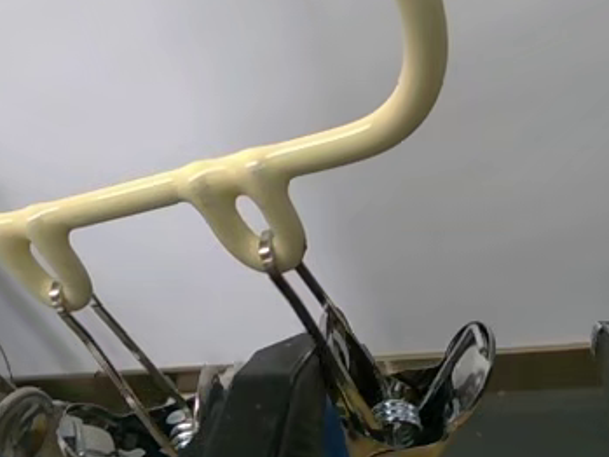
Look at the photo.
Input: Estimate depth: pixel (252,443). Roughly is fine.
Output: The camera is 7 centimeters from pixel (252,443).
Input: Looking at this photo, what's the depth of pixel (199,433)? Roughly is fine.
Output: Looks like 8 centimeters.
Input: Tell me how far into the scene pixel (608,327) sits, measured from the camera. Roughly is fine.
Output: About 10 centimeters.
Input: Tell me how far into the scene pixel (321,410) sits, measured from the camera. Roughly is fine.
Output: 10 centimeters.
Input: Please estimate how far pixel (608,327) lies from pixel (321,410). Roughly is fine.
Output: I get 4 centimeters.
